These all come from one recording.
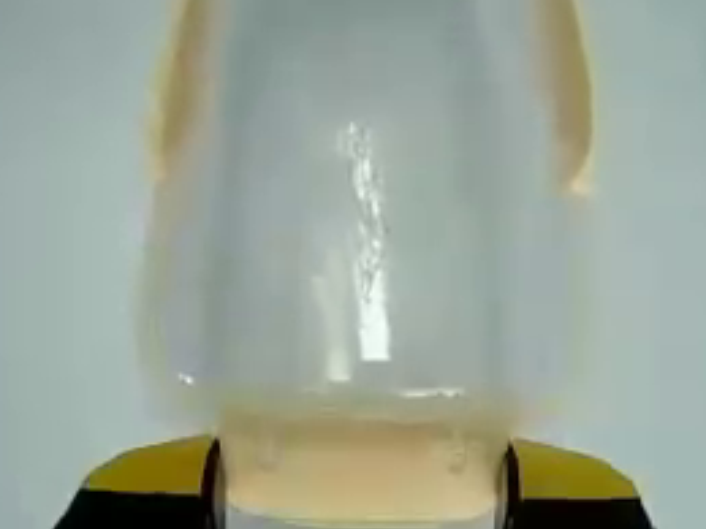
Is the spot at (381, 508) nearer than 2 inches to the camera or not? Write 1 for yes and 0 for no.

0

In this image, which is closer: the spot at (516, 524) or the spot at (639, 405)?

The spot at (516, 524)

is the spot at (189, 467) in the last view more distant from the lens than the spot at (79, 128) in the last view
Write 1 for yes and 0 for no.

0

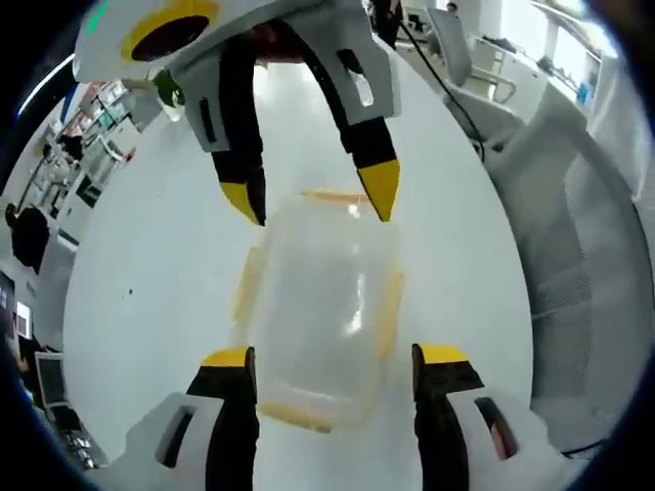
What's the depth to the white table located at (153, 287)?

Roughly 9.7 inches

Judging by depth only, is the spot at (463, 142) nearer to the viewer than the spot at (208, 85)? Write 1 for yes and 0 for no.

0

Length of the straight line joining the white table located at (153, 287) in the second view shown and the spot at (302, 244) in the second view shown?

Roughly 9.9 inches

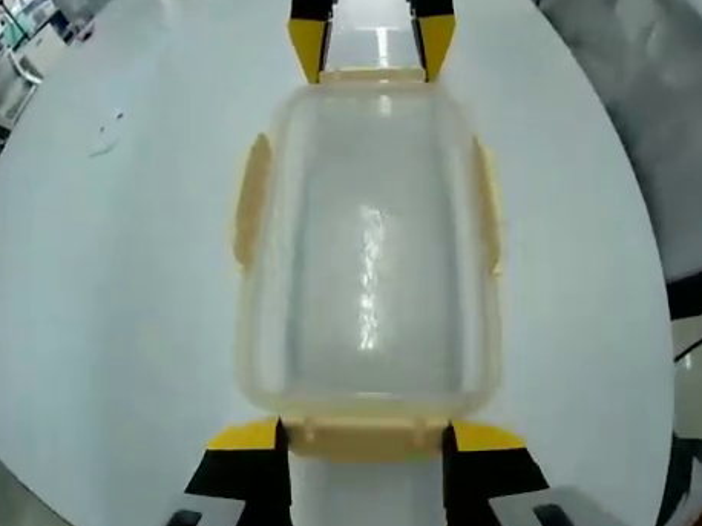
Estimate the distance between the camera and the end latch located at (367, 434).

Roughly 4.2 inches

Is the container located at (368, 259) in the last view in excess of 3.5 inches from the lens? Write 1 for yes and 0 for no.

1

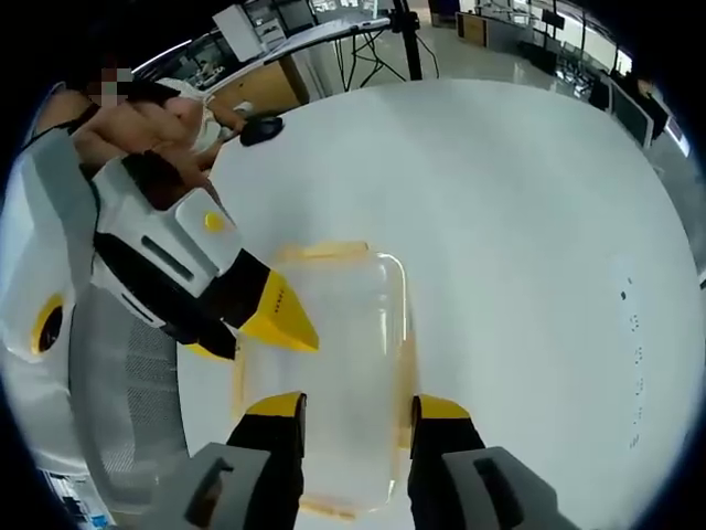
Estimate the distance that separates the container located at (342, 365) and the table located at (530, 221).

Roughly 9.5 inches

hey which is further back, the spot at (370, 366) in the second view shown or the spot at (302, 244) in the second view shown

The spot at (302, 244) in the second view shown

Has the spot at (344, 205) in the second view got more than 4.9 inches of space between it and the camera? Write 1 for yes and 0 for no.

1

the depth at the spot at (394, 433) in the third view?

Roughly 4.1 inches

